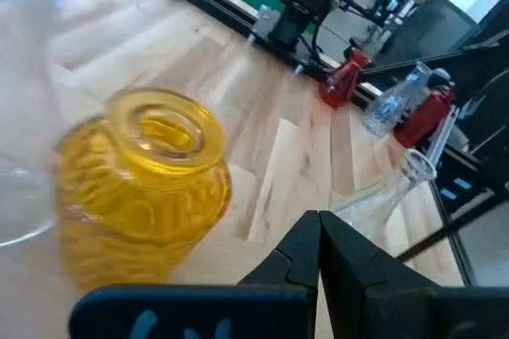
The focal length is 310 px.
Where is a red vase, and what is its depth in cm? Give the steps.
Location: (336, 89)
Opposite edges: (326, 102), (366, 56)
Size in the image = sqrt((366 - 326)^2 + (102 - 56)^2) = 61 px
Actual size ≈ 10.7 cm
Distance = focal length * actual size / size in the image = 310 * 10.7 / 61 = 54.4 cm
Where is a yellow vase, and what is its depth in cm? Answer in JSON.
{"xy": [143, 177], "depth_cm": 11.2}
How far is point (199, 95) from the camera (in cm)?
39.4
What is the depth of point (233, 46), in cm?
53.4
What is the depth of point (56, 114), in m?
0.267
